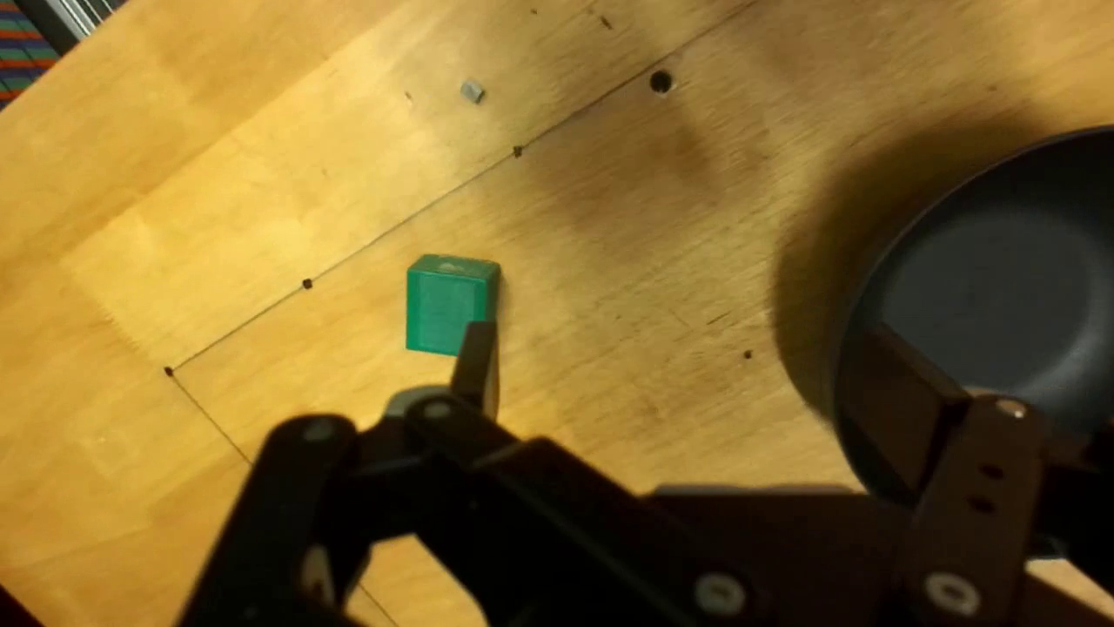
The breadth of the green cube is about 0.038 m.
The green cube is at a depth of 0.268 m.
